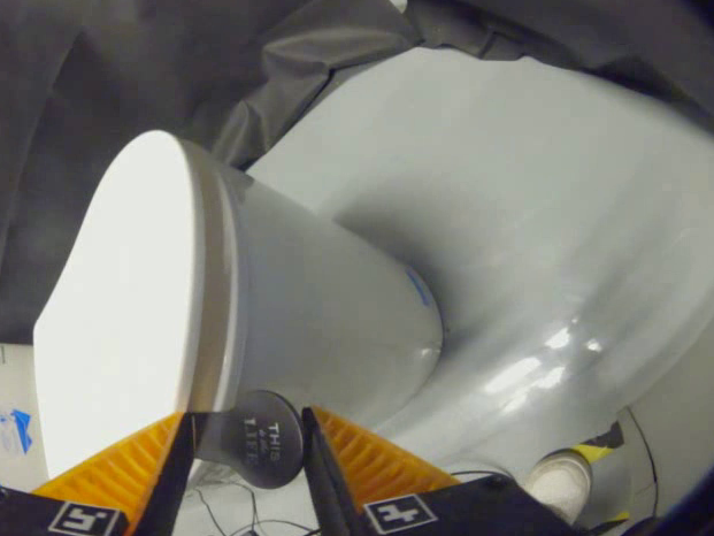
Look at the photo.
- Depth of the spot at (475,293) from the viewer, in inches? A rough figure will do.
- 19 inches
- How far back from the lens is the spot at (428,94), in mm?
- 581 millimetres
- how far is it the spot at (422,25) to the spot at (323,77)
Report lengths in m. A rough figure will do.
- 0.28 metres
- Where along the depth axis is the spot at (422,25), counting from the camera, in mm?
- 581 millimetres
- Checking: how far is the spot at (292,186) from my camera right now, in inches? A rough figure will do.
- 28 inches
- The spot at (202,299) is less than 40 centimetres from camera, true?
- Yes
